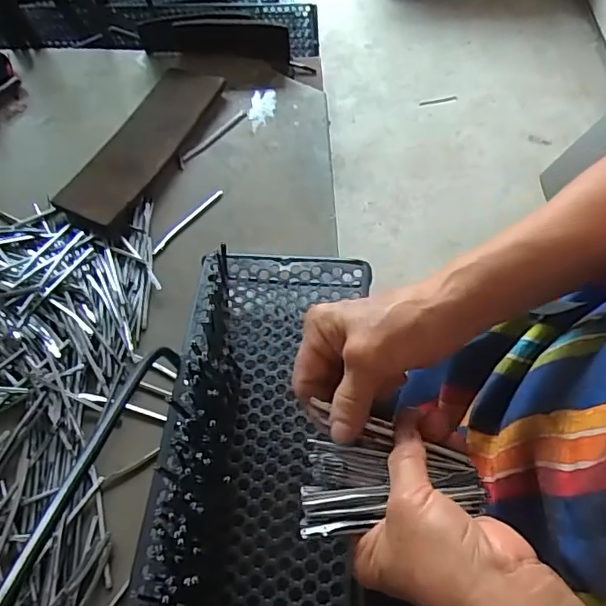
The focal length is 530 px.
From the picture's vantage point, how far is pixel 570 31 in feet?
4.974

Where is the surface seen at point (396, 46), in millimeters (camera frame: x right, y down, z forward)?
(268, -737, 1519)

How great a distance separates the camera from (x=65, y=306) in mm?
516

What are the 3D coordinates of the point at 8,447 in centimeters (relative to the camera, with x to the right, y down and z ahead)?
(-26.0, 12.7, 46.8)

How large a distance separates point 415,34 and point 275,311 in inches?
54.46

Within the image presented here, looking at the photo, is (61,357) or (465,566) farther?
(61,357)

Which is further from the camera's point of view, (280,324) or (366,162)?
(366,162)

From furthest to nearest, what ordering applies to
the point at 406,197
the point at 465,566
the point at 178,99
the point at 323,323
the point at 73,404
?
1. the point at 406,197
2. the point at 178,99
3. the point at 73,404
4. the point at 323,323
5. the point at 465,566

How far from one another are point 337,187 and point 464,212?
30.2 cm

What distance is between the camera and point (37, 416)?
1.543 ft

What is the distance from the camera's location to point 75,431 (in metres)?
0.466

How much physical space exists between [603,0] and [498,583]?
1.563m

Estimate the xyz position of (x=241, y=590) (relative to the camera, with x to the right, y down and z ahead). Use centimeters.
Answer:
(-4.0, 18.6, 34.0)

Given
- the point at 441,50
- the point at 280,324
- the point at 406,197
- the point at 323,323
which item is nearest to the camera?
the point at 323,323

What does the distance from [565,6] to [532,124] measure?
1.753 feet

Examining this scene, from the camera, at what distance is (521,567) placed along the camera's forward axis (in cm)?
25.3

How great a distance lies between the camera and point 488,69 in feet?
4.715

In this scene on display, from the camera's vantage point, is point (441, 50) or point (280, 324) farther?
point (441, 50)

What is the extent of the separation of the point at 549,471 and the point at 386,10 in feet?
5.372

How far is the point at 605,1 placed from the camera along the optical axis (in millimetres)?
1327

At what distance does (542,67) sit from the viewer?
1.416m

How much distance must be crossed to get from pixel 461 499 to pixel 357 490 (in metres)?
0.062

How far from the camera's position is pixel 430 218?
1.213 meters
